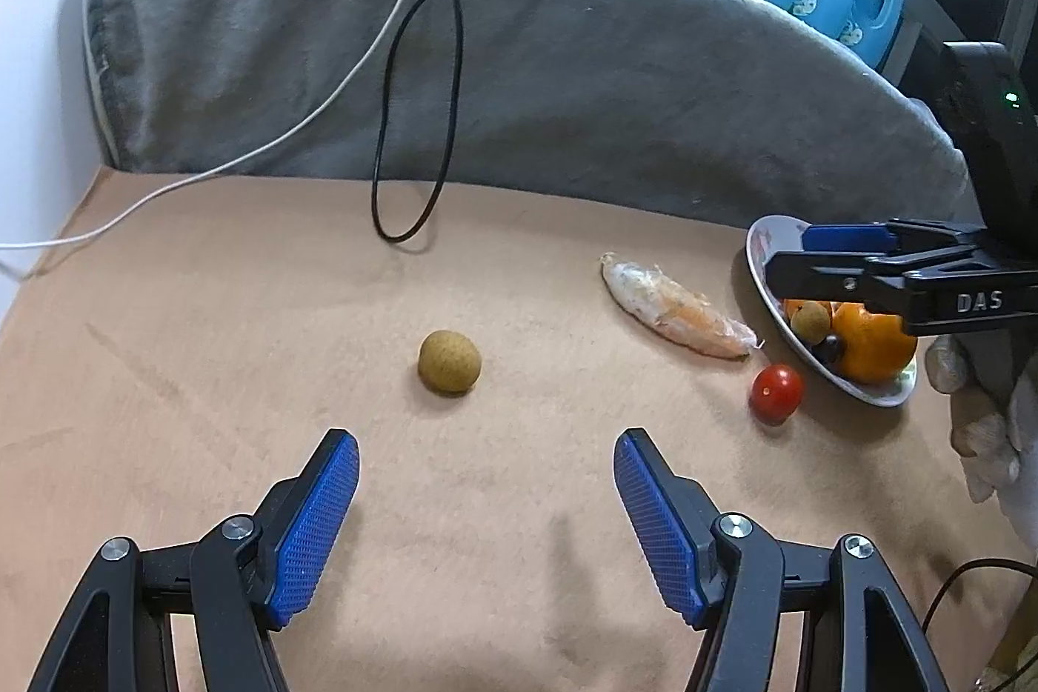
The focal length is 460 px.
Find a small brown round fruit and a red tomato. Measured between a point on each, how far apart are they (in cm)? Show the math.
Small brown round fruit: pixel (448, 361), depth ≈ 18.5 cm
Red tomato: pixel (777, 391), depth ≈ 20.4 cm
Offset in the image plane ≈ 17.0 cm
Depth offset = 20.4 - 18.5 = 1.9 cm
Total distance = √(offset in the image plane² + depth offset²) = √(17.0² + 1.9²) = 17.1 cm
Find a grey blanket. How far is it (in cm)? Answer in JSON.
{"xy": [625, 76], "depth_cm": 24.9}
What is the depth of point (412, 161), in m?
0.288
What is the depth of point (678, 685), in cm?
11.7
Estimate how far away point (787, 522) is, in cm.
17.1
